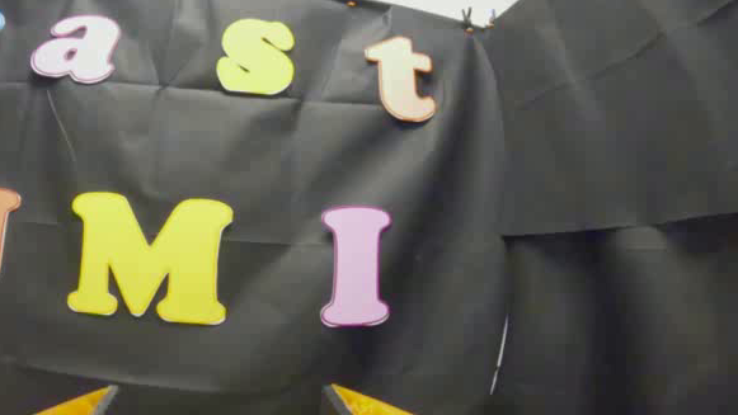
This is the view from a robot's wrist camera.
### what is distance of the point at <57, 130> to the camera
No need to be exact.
72 cm.

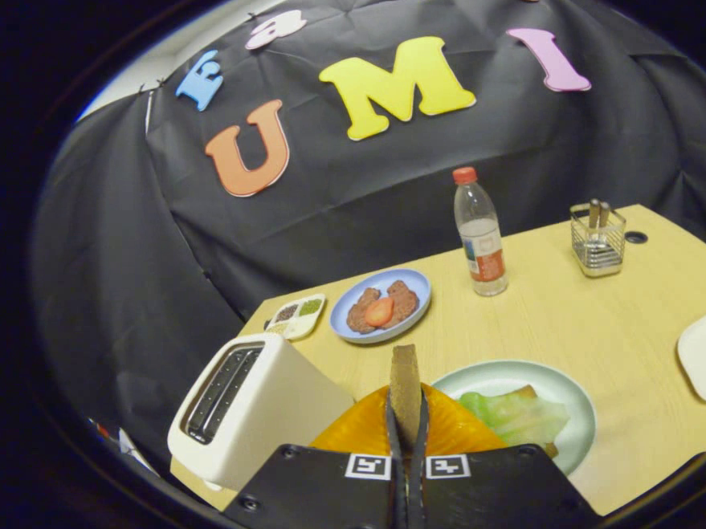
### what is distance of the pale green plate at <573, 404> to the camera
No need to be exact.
14 cm.

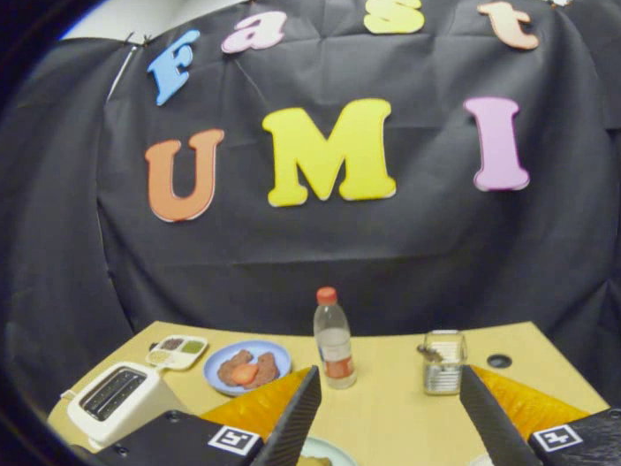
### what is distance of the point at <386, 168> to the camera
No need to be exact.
71 cm.

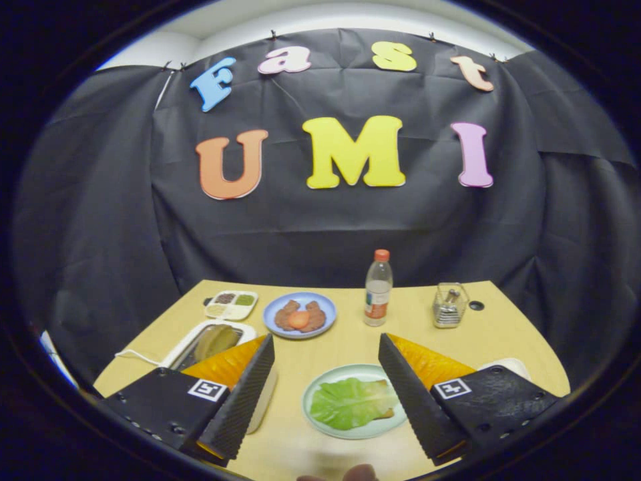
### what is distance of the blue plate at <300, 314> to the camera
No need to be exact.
54 cm.

